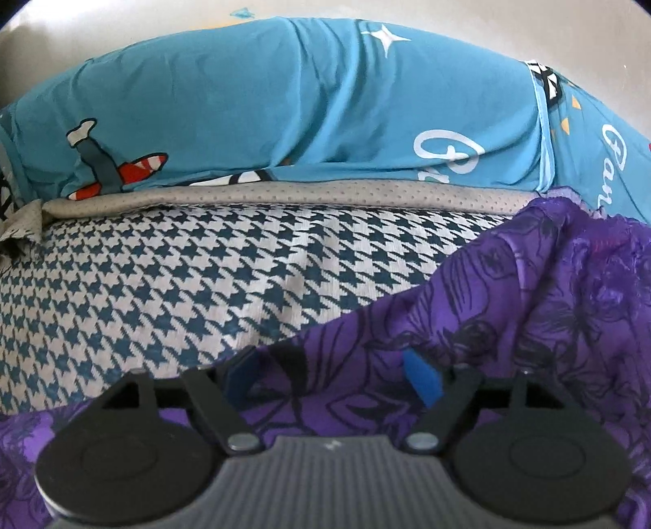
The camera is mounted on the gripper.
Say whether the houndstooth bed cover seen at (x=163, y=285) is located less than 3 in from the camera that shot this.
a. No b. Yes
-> a.
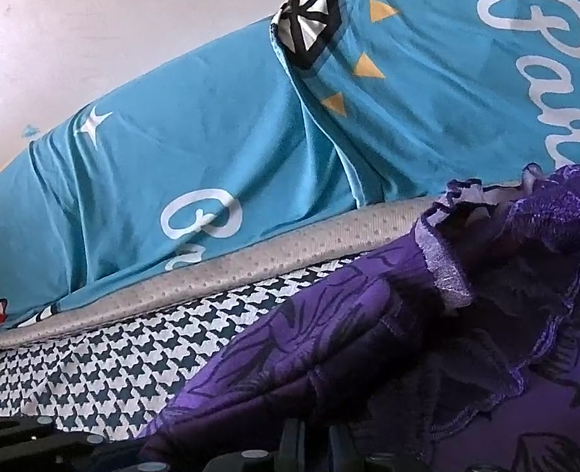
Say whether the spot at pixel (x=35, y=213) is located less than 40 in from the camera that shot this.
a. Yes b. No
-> a.
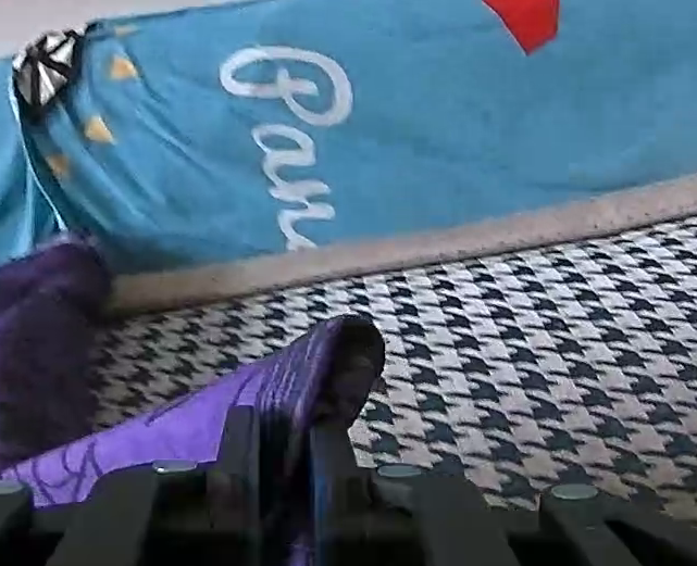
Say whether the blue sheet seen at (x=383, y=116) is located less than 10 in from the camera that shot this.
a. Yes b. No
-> b.
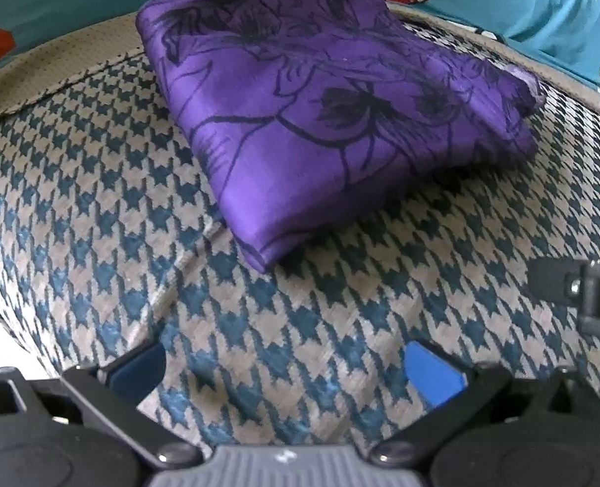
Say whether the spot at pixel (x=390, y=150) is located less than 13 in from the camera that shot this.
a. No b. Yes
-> b.
